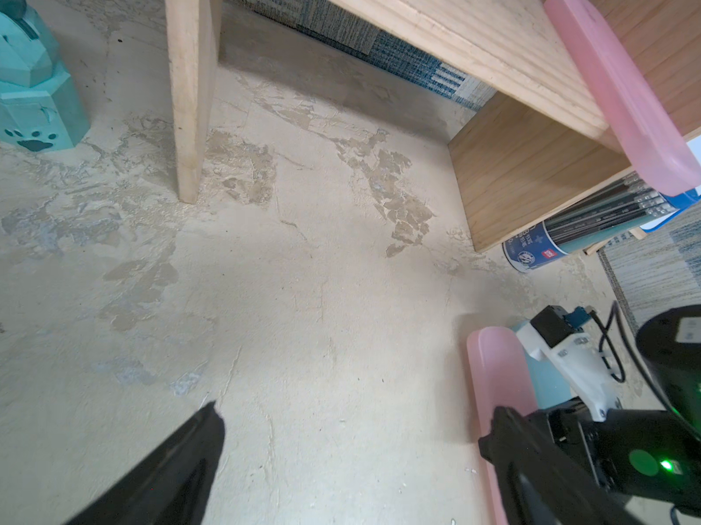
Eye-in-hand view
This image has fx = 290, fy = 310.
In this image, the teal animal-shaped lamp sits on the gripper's left.
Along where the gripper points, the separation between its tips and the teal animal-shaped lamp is 16.4cm.
